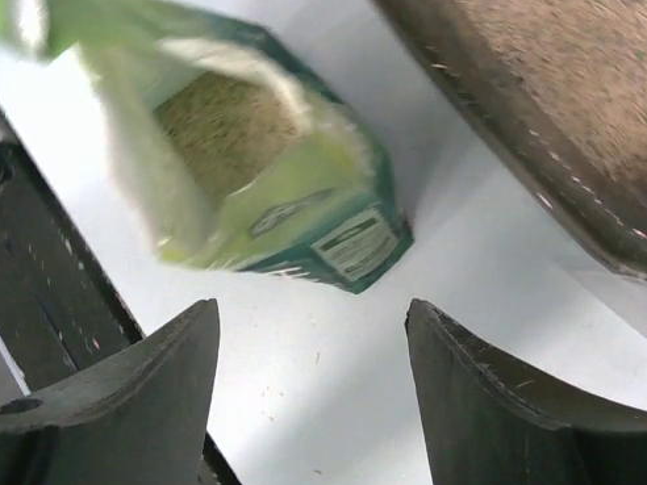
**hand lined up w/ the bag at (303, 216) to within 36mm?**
nope

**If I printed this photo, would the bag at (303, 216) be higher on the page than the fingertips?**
yep

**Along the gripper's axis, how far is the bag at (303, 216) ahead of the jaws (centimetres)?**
8.1

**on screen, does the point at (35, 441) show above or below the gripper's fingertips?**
below

